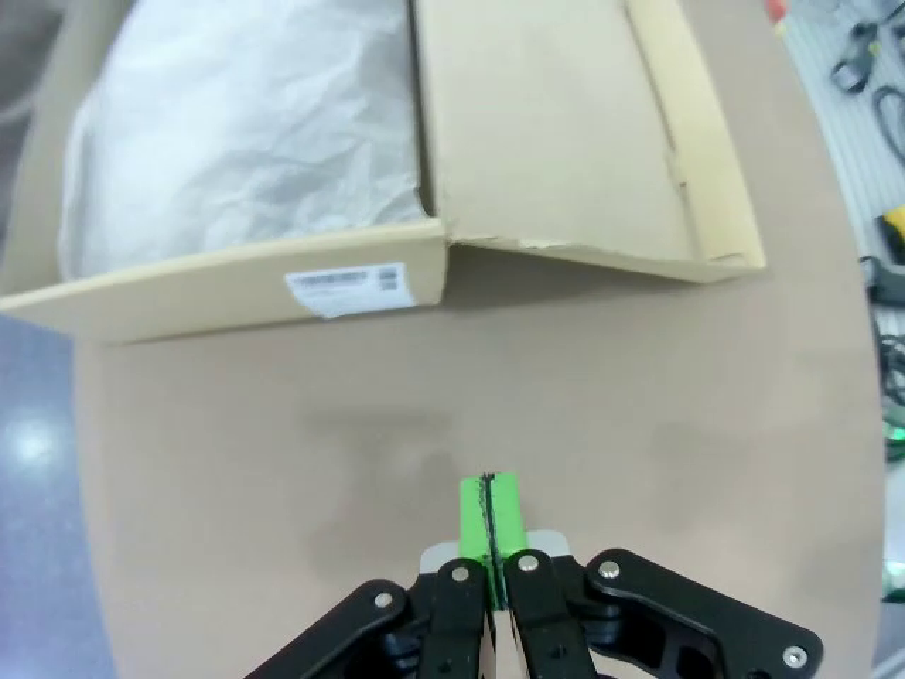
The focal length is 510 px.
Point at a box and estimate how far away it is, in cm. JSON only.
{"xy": [580, 142], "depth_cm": 24.1}
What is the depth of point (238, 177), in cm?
21.9
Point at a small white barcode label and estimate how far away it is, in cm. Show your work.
Position in the image: (347, 290)
Opposite edges: (294, 296), (407, 285)
Apparent size = √((407 − 294)² + (296 − 285)²) = 114 px
Real size ≈ 5.2 cm
Distance = focal length × real size ÷ apparent size = 510 × 5.2 ÷ 114 = 23.3 cm
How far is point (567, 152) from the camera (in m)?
0.231
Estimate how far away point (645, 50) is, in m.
0.339
